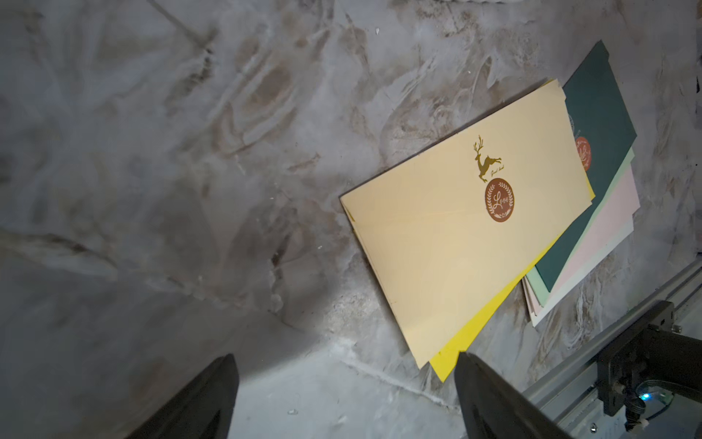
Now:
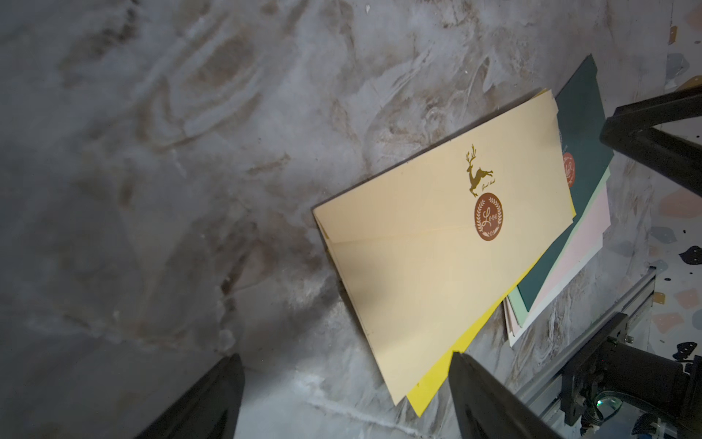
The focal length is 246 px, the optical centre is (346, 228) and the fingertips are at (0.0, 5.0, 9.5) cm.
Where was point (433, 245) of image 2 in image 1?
[447, 227]
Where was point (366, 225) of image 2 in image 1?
[385, 210]
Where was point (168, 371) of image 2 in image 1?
[235, 324]
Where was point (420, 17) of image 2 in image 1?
[423, 31]
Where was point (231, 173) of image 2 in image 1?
[277, 170]
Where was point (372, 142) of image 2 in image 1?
[387, 140]
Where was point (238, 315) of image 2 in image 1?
[285, 283]
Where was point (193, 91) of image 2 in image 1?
[248, 111]
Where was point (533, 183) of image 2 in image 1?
[544, 167]
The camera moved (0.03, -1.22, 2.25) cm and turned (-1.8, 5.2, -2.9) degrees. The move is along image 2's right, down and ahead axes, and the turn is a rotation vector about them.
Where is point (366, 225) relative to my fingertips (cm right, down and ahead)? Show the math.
In image 1: (385, 210)
Lens distortion: small
With the camera's turn undone = (385, 210) rotated by (1.8, -5.2, 2.9) degrees = (364, 204)
Parallax in y = 204 - 225 = -21 px
Pixels from centre = 204 - 228 = -24 px
Depth = (focal length · move down - pixels from centre · move ahead) / parallax = (246 · (-1.22) - (-24) · 2.25) / (-21) = (-300.12 - (-54)) / (-21) = -246.12 / (-21) = 11.7 cm
Right of the camera = (x - centre x) · depth / focal length = (366 - 346) · 11.7 / 246 = 1.0 cm
Down from the camera = (y - centre y) · depth / focal length = (225 - 228) · 11.7 / 246 = -0.1 cm
Offset = (right, down, depth) - fingertips = (1.0, -0.1, 11.7) - (0.0, 5.0, 9.5) = (1.0, -5.1, 2.2) cm
Between the fingers? no
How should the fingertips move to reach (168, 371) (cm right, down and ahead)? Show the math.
In image 1: (235, 324)
Lens distortion: small
With the camera's turn undone = (235, 324) rotated by (1.8, -5.2, 2.9) degrees = (204, 313)
Parallax in y = 313 - 371 = -58 px
Pixels from centre = 313 - 228 = 85 px
Depth = (focal length · move down - pixels from centre · move ahead) / parallax = (246 · (-1.22) - 85 · 2.25) / (-58) = (-300.12 - 191.25) / (-58) = -491.37 / (-58) = 8.5 cm
Right of the camera ≈ -6.1 cm
Down from the camera ≈ 4.6 cm
Offset = (right, down, depth) - fingertips = (-6.1, 4.6, 8.5) - (0.0, 5.0, 9.5) = (-6.1, -0.4, -1.0) cm
Between the fingers? no
